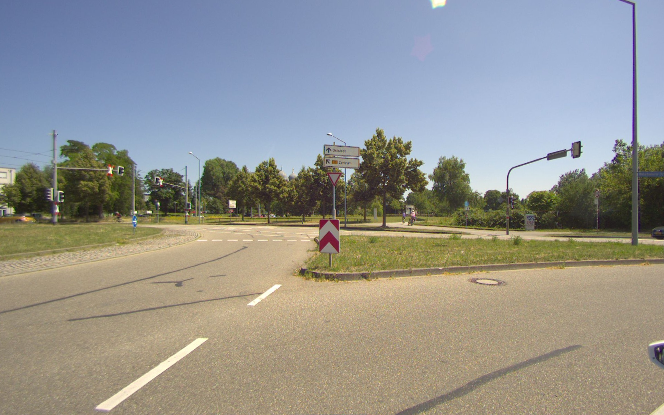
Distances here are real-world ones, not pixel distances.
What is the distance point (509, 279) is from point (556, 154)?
64.6 ft

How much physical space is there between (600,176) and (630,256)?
27.4 m

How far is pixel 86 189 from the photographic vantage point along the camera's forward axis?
171ft

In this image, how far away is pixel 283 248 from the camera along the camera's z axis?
41.8 ft

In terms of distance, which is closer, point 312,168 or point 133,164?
point 312,168

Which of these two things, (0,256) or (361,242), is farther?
(361,242)

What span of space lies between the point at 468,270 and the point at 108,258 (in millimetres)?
9729

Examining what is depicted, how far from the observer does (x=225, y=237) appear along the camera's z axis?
17171 mm

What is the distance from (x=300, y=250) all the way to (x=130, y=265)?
17.6ft

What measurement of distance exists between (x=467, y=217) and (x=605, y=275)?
1387 inches

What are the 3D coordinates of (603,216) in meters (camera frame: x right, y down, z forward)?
(26.42, 0.59, 33.44)

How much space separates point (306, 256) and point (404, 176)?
2833 cm

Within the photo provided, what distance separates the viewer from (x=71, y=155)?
176ft

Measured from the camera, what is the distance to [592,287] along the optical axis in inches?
260

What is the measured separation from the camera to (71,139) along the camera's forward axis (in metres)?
57.1

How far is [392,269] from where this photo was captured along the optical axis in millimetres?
7825

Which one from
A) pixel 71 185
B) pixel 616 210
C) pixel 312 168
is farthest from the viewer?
pixel 71 185

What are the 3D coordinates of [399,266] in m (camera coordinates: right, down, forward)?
(1.56, 1.28, 8.12)

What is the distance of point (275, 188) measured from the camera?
4916cm

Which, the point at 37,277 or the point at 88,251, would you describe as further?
the point at 88,251

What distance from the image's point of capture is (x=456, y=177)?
59984 mm

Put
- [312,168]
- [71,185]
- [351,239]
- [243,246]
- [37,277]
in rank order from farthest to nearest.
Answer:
[71,185]
[312,168]
[351,239]
[243,246]
[37,277]

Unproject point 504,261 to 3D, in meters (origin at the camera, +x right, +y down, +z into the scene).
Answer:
(4.52, 1.31, 9.08)
